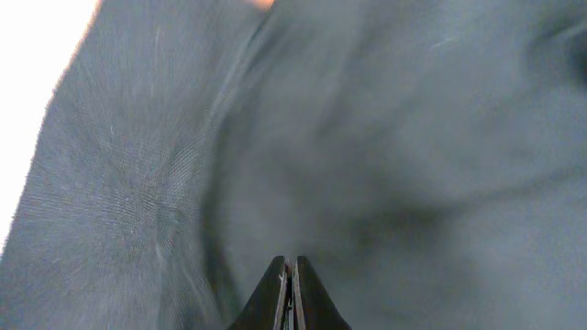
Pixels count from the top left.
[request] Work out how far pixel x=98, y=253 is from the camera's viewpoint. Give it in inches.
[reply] 4.6
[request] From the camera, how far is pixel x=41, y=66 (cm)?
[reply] 11.9
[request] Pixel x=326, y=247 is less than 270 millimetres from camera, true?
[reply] Yes.
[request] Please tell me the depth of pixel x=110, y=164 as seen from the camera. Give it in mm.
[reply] 121
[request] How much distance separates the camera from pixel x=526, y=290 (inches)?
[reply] 7.3
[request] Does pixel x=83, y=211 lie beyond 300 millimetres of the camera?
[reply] No.
